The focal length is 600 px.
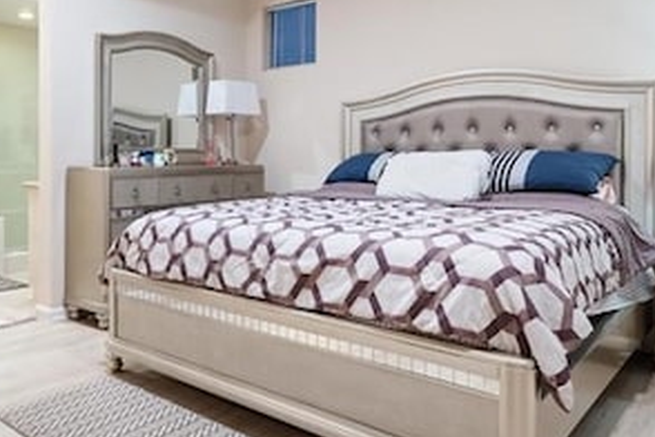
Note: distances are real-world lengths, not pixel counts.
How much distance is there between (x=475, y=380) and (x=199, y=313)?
3.51 ft

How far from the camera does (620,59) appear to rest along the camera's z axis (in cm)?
345

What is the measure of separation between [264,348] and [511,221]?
39.0 inches

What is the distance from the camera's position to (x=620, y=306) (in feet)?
8.43

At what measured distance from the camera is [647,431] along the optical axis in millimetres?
2494

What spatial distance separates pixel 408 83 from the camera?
4.06 m

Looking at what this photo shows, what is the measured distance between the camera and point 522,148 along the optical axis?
3.63 m

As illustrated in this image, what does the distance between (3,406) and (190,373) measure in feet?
2.49

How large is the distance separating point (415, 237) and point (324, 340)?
1.43 feet

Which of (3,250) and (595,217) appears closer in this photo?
(595,217)

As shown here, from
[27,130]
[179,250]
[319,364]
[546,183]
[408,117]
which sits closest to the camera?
[319,364]

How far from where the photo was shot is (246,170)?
427 cm

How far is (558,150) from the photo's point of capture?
11.6ft

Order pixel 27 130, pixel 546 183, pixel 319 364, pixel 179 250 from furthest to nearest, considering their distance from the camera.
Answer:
pixel 27 130 > pixel 546 183 > pixel 179 250 > pixel 319 364

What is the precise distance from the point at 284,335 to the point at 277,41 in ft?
10.4

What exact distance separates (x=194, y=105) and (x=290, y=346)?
2.76 metres

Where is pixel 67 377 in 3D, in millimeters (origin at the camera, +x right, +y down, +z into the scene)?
(-1176, 719, 2574)

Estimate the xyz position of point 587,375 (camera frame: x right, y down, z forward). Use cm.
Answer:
(84, 52, 226)

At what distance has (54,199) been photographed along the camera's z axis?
3.41m

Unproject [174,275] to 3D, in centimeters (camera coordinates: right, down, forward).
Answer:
(-63, 23, 239)

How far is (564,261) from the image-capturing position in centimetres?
200

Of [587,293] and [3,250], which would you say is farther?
[3,250]

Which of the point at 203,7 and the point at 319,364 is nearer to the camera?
the point at 319,364
